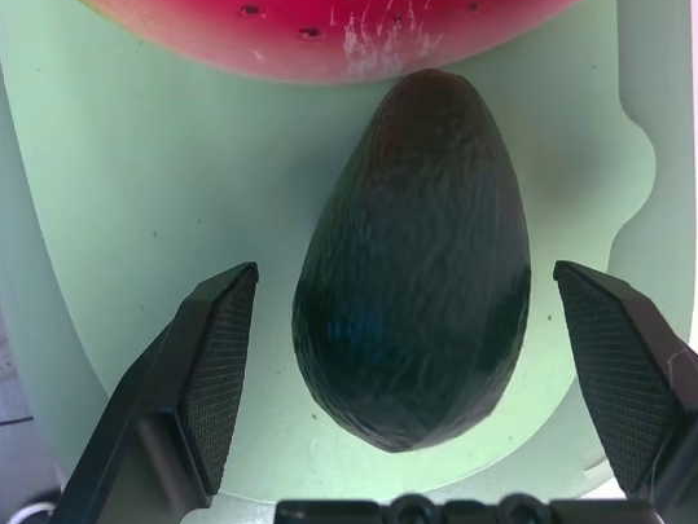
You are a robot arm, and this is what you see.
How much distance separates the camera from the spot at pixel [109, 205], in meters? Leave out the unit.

0.146

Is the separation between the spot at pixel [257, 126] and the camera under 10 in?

yes

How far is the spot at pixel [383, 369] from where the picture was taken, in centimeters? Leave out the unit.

10.0

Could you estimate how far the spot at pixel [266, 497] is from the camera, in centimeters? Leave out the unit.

16.4

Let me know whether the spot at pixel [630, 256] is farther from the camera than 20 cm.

no

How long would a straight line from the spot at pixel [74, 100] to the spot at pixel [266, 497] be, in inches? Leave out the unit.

5.2

